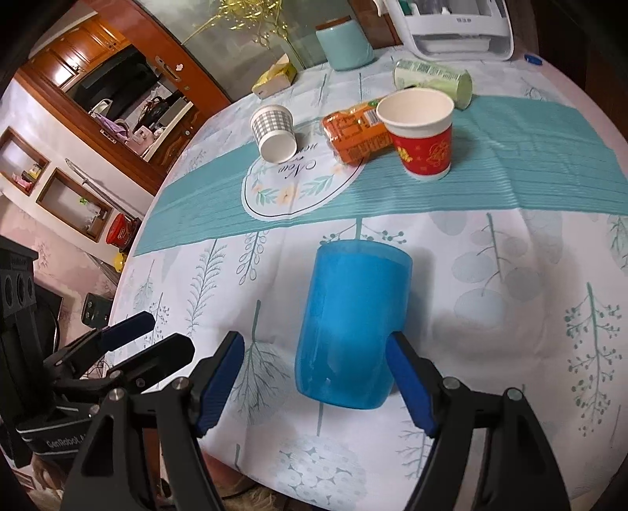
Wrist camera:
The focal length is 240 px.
### Depth order question: does the spot at column 395, row 142 come after the blue plastic cup at column 351, row 327 going away from the camera?
Options: No | Yes
Yes

### The spot at column 208, row 129 and the spot at column 354, row 133: which is further from the camera?
Options: the spot at column 208, row 129 | the spot at column 354, row 133
the spot at column 208, row 129

### Hey, which is nearer the camera, the spot at column 231, row 136 or the spot at column 191, row 157?
Options: the spot at column 231, row 136 | the spot at column 191, row 157
the spot at column 231, row 136

